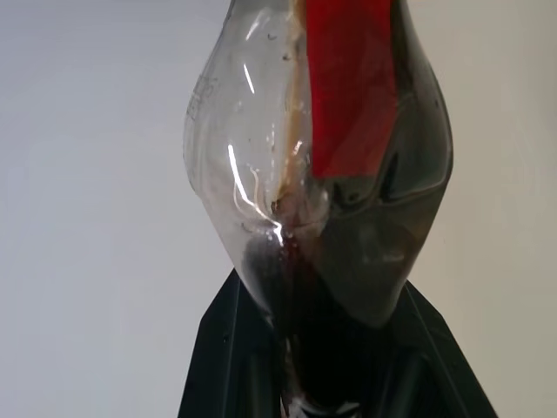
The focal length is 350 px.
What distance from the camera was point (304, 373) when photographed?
0.063 metres

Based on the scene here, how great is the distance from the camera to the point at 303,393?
64 millimetres

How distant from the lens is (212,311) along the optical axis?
0.070 metres

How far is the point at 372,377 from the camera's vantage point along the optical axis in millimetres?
66

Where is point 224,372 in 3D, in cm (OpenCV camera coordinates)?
(-0.9, 2.7, 5.8)

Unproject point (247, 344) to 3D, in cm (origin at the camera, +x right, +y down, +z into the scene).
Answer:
(-0.6, 2.4, 6.2)

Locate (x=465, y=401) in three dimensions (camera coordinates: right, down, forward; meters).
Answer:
(0.031, 0.032, 0.057)

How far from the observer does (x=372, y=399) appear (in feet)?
0.213

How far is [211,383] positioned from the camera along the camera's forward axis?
56 mm

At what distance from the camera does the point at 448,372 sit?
0.060 m

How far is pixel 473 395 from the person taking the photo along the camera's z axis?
58 mm

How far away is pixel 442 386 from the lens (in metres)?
0.058
